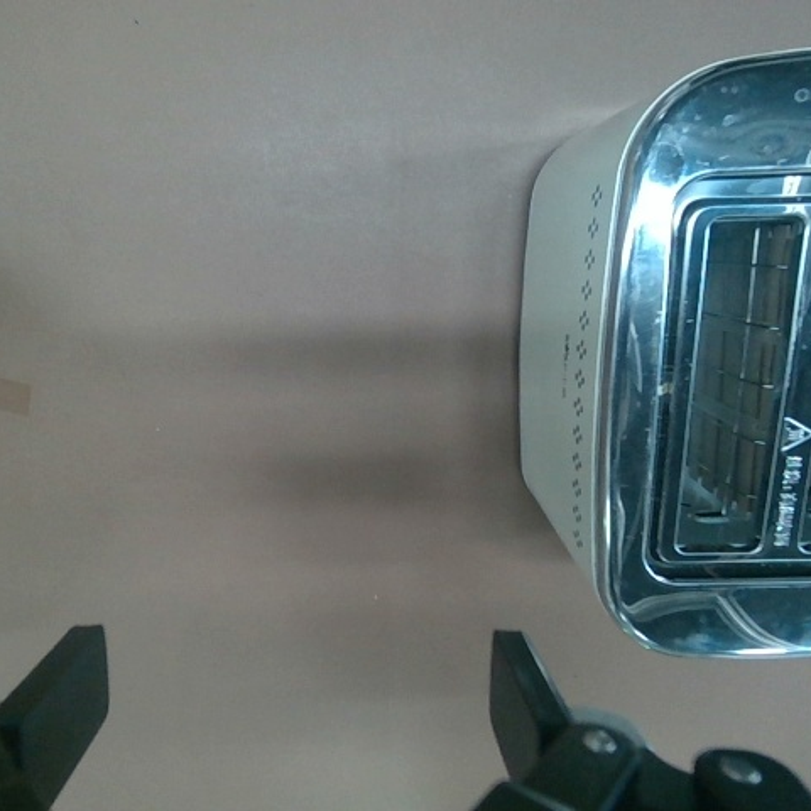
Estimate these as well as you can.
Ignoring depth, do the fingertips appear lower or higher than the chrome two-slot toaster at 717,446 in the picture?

Lower.

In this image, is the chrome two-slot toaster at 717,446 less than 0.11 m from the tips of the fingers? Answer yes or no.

No.

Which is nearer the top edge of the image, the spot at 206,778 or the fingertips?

The fingertips.

